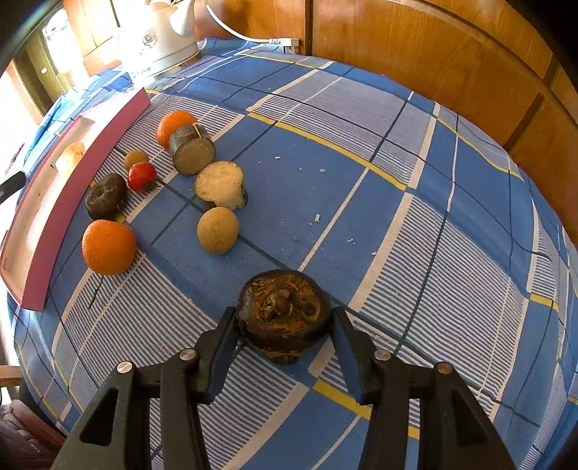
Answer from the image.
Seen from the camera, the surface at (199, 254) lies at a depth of 13.4 centimeters.
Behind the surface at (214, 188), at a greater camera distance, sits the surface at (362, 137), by 4.6 centimeters.
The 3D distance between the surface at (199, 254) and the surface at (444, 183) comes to 21.0 centimeters.
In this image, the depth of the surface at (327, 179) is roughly 15.5 centimeters.
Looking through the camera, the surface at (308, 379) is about 10.6 centimeters away.
